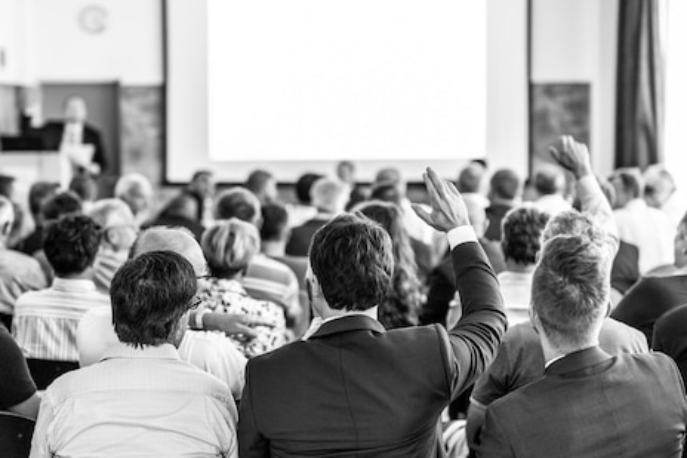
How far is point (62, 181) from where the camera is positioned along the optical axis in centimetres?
1044

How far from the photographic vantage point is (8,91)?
1153 centimetres

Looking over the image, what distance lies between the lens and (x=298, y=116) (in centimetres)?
1184

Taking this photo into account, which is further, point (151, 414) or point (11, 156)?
point (11, 156)

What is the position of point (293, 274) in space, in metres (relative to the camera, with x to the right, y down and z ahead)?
(-0.24, 0.22, 5.14)

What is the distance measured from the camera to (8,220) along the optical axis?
532 centimetres

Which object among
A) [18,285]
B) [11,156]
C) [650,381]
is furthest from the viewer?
[11,156]

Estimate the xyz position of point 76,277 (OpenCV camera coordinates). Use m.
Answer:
(-1.04, 0.19, 4.15)

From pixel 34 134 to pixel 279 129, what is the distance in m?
2.63

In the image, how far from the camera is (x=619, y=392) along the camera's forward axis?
249 cm

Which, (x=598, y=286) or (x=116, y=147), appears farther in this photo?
(x=116, y=147)

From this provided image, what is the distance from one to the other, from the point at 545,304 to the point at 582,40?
32.4 feet

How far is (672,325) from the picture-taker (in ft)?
10.9

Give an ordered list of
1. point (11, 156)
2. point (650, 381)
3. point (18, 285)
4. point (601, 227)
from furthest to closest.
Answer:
point (11, 156) → point (18, 285) → point (601, 227) → point (650, 381)

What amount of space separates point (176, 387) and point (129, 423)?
0.14m

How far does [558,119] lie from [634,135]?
3.19 feet

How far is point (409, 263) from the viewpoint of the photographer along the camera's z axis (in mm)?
4538

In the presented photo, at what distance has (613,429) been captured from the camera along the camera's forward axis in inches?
97.4

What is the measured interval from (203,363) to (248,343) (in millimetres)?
824

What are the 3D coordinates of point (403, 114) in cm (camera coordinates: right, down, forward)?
(66, -127, 1189)

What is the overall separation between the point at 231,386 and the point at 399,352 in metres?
0.85

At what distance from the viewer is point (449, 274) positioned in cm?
487

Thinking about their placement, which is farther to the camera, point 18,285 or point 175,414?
point 18,285
